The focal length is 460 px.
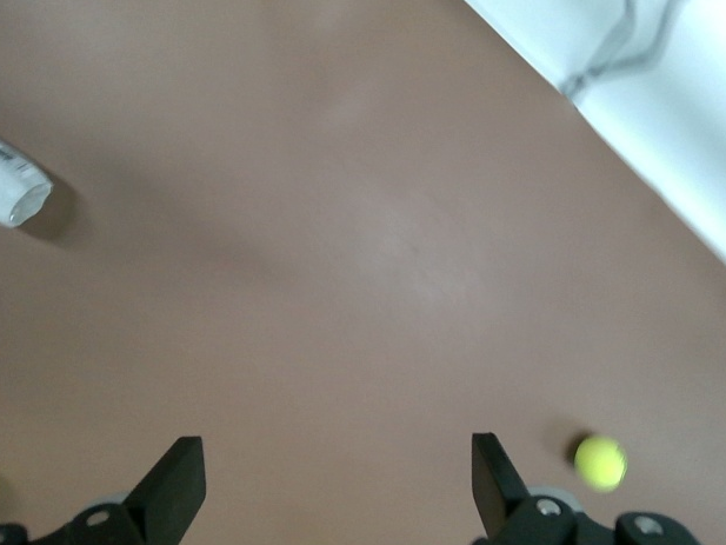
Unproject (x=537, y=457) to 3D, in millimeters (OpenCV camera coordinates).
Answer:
(261, 277, 673)

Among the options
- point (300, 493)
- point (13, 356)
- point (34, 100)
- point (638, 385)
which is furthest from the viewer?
point (638, 385)

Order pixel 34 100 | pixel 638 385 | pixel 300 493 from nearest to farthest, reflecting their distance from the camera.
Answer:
1. pixel 34 100
2. pixel 300 493
3. pixel 638 385

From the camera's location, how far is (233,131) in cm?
54.4

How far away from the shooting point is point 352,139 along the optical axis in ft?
1.853

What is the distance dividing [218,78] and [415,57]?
23.9 cm

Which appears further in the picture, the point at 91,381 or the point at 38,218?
the point at 91,381

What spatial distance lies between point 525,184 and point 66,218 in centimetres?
57.1

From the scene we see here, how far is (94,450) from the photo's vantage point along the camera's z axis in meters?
0.579

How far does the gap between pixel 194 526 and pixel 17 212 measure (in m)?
0.451

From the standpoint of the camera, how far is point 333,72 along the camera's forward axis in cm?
55.0

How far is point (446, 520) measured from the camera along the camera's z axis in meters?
0.668

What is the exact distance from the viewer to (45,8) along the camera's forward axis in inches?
19.50

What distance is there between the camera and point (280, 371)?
0.598 m

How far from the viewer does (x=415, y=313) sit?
24.09 inches

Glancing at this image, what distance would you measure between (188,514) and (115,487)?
0.569 meters

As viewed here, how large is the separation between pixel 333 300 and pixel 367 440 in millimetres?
206

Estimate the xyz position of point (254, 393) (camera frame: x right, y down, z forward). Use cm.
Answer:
(-14.2, 15.9, 59.8)

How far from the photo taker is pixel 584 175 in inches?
24.20

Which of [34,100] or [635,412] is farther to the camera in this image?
[635,412]

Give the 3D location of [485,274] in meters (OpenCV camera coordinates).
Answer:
(0.166, 0.003, 0.617)

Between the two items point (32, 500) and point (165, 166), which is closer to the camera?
point (165, 166)

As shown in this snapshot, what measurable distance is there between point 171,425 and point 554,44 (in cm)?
69.2
